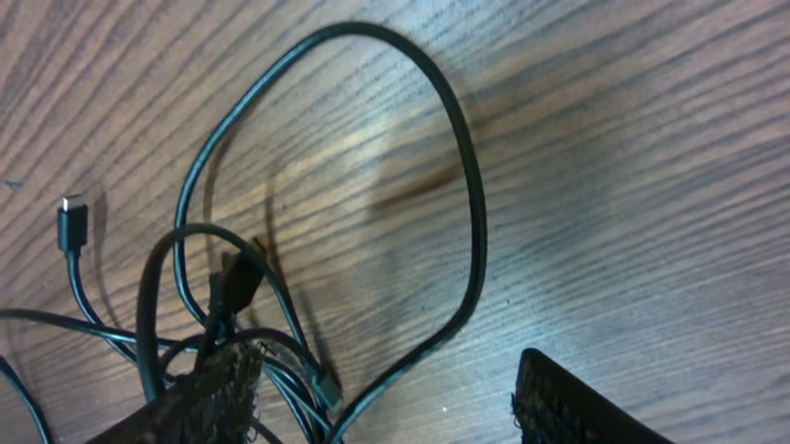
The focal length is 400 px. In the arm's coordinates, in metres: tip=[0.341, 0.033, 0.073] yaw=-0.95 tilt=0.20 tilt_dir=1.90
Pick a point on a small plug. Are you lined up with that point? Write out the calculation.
Small plug: at (72, 211)
Spot straight below the gripper: (429, 233)
Error right in the picture ≈ -0.179 m
Error up in the picture ≈ -0.002 m
Picture right, in the arm's axes = (cos(yaw), sin(yaw)) = (cos(-0.95), sin(-0.95)) = (0.582, -0.813)
Picture up, in the arm's axes = (-sin(yaw), cos(yaw)) = (0.813, 0.582)
Move = error right × picture right + error up × picture up = -0.179 × (0.582, -0.813) + (-0.002) × (0.813, 0.582) = (-0.106, 0.144) m
New position = tip + move = (0.341, 0.033) + (-0.106, 0.144) = (0.235, 0.177) m
Distance to move = √((-0.106)² + 0.144²) = 0.179 m
Lined up (within 0.02 m)? 0.179 ≥ 0.02, so no
